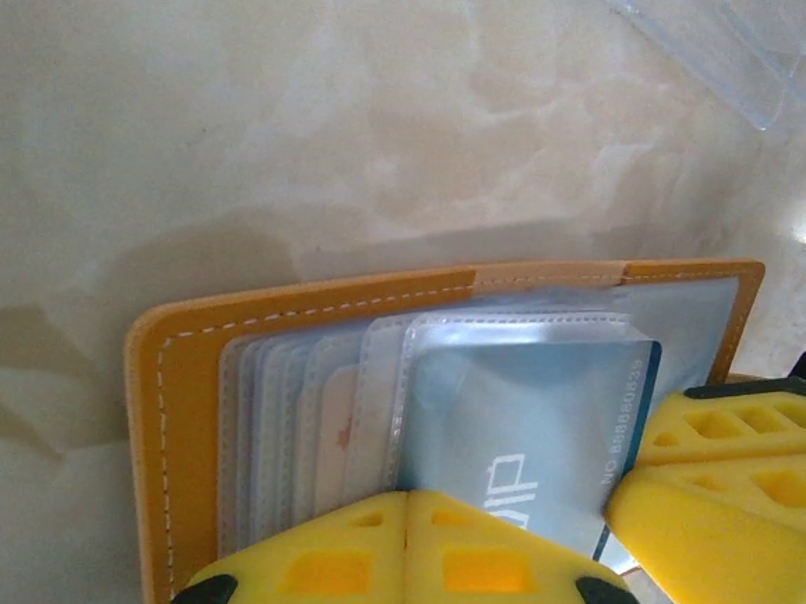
> If the pale card seen at column 328, row 434 and the blue card seen at column 520, row 448 swapped places, which one would move leftward in the picture, the blue card seen at column 520, row 448 or the pale card seen at column 328, row 434? Answer in JSON.
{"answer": "the blue card"}
> If x runs from the photo's left edge rightward, is the blue card seen at column 520, row 448's x minus the pale card seen at column 328, row 434's x negative? Answer in JSON.
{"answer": "no"}
